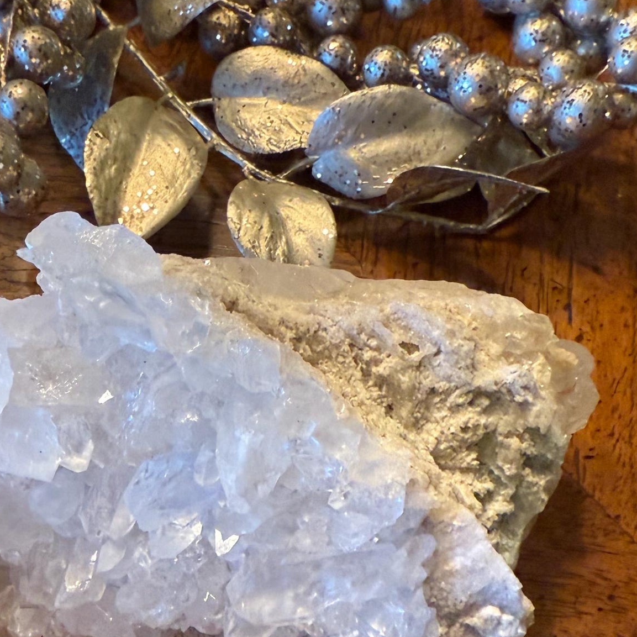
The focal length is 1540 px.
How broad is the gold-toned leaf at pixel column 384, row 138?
I'd say 22 millimetres.

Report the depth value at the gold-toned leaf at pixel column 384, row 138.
Approximately 337 millimetres.

